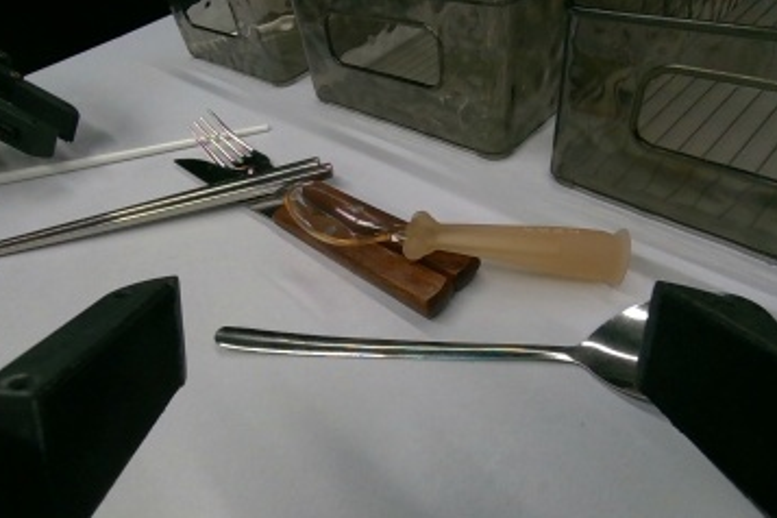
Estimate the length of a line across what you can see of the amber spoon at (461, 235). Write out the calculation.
Actual span ~ 13.2 cm
Edges: (288, 210), (628, 261)
Span in pixels = sqrt((628 - 288)**2 + (261 - 210)**2) = 344 px
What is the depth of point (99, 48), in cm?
50.3
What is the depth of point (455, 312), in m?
0.18
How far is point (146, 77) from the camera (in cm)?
41.6
